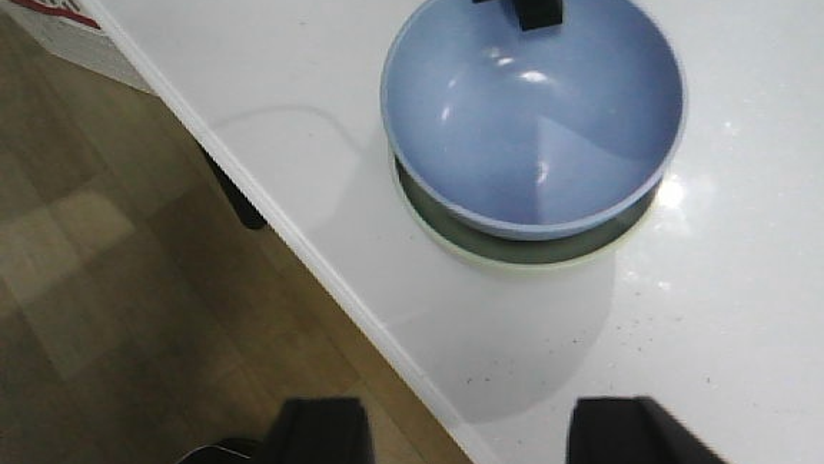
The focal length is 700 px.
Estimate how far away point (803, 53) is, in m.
0.428
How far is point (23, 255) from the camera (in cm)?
129.8
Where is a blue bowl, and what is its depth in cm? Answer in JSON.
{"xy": [535, 133], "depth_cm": 37.5}
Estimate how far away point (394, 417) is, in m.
1.143
